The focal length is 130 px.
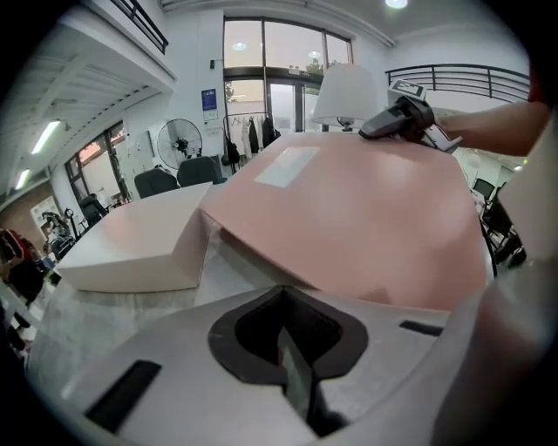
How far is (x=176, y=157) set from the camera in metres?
2.015

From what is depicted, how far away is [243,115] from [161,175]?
227.3 cm

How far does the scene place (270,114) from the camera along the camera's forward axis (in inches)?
103.42

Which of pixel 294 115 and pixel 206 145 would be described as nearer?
pixel 206 145

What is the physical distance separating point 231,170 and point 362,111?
304.3cm

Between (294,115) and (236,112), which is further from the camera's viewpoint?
(294,115)

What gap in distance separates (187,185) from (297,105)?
10.676 ft

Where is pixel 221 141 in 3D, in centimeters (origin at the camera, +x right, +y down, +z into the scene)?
(-125.5, -170.4, 245.9)

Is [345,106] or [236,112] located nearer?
[345,106]

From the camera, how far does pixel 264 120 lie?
7.612 ft

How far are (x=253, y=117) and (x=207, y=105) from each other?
39.65 inches

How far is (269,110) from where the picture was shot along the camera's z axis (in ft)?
8.426

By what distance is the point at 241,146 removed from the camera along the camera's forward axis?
2684mm

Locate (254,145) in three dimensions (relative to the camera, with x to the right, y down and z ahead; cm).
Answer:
(-54.1, -157.4, 250.1)

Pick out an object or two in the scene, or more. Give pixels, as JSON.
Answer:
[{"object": "beige board", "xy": [132, 244]}, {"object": "folder", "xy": [366, 210]}]

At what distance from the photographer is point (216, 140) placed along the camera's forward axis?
2411 millimetres

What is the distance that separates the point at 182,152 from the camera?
1.699m

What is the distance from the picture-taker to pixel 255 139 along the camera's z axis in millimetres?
2444
